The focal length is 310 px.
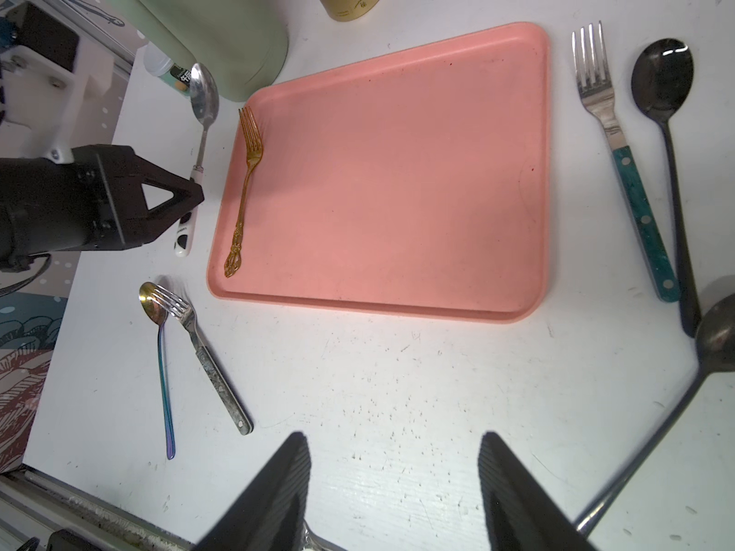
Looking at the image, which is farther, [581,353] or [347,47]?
[347,47]

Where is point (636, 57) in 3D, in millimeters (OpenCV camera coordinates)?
(229, -173, 243)

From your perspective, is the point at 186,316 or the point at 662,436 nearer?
the point at 662,436

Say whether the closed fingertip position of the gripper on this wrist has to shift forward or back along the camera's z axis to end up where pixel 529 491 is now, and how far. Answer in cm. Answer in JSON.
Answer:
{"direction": "back", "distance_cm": 2.8}

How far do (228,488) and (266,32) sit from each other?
49.3 centimetres

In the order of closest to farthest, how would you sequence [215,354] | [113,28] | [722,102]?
[722,102] < [215,354] < [113,28]

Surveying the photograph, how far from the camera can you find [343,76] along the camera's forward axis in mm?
380

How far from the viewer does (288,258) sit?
0.363m

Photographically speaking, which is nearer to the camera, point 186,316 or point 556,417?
point 556,417

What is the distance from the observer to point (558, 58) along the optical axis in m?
0.273

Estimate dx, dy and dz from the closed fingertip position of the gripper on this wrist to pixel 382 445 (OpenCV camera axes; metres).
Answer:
(0.006, 0.091, 0.180)

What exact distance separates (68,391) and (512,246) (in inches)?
25.38

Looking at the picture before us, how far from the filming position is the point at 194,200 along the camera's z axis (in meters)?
0.291

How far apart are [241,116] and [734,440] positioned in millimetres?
553

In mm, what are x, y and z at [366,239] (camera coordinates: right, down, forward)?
(0, -35, 322)

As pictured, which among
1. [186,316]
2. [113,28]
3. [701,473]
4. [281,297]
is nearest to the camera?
[701,473]

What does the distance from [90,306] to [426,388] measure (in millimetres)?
548

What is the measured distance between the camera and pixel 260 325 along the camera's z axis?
14.34 inches

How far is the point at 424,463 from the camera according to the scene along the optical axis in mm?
257

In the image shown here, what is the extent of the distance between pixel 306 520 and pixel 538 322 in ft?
0.877

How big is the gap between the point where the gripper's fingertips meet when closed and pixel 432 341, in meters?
0.185

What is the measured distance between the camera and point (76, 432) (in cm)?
47.1

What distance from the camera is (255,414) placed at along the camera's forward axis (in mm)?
342

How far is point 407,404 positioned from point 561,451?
0.394ft

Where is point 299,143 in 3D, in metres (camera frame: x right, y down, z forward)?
(-0.083, -0.154, 0.392)

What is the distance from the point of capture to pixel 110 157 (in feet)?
0.704

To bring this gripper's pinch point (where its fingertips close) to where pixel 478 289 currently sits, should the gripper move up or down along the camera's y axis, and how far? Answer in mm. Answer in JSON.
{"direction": "up", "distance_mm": 38}
